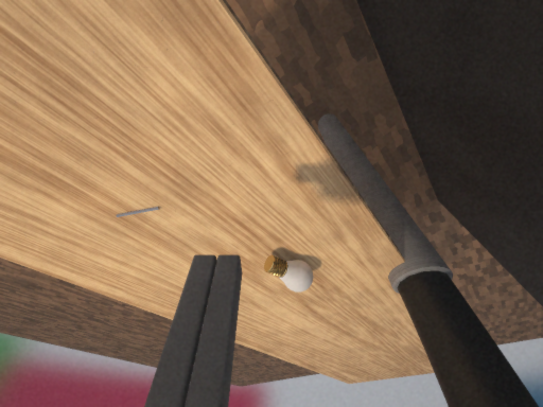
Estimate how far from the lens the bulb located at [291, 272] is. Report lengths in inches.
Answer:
11.6 in.
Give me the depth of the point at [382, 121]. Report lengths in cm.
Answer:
91.9 cm.
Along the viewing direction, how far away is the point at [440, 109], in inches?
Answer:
23.2 in.
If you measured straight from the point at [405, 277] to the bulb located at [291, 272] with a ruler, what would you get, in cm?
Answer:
18.7 cm.
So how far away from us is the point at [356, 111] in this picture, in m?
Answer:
0.894 m.
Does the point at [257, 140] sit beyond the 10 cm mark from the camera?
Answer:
Yes.
